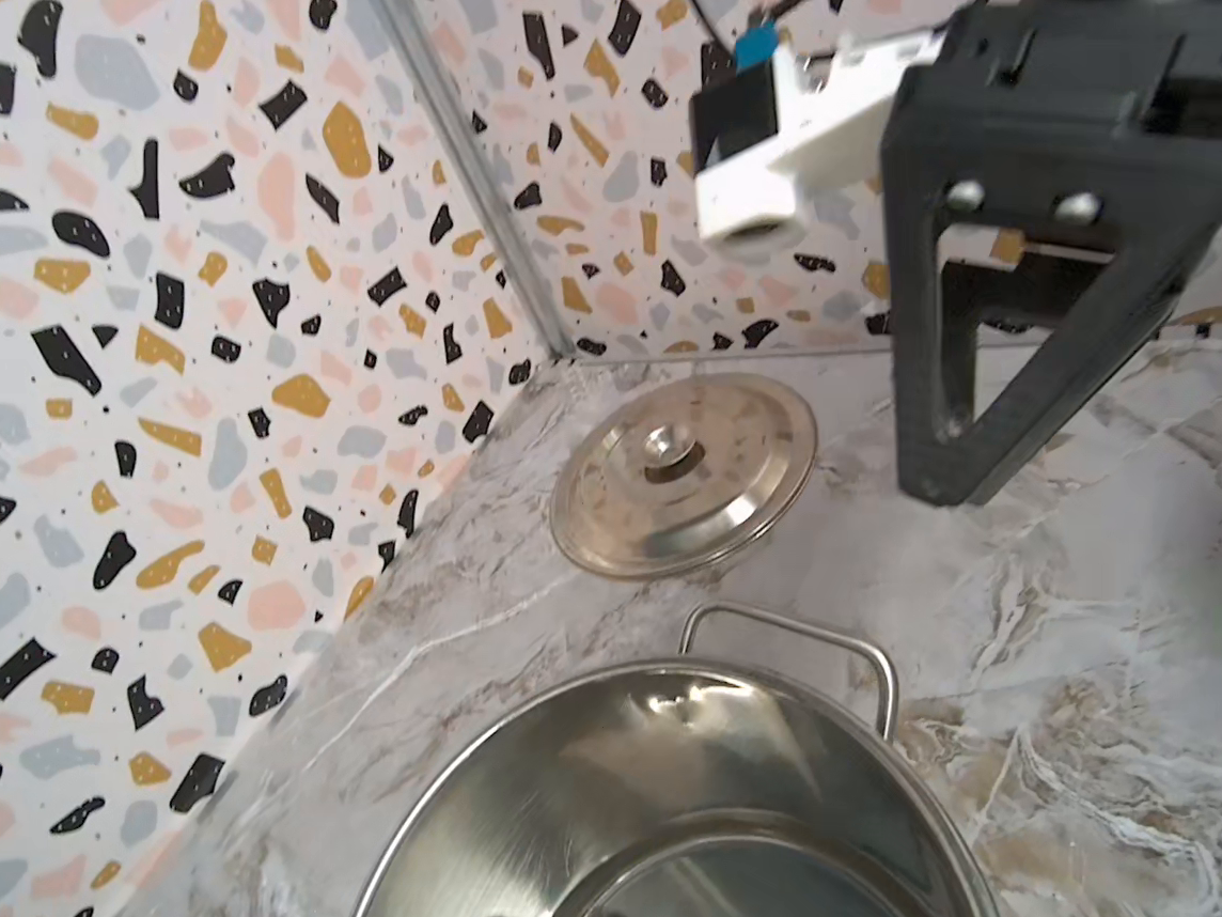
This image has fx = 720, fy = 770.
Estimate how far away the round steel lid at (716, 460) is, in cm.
65.1
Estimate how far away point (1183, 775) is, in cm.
36.8
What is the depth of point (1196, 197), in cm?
13.2
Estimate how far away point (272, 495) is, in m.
0.722
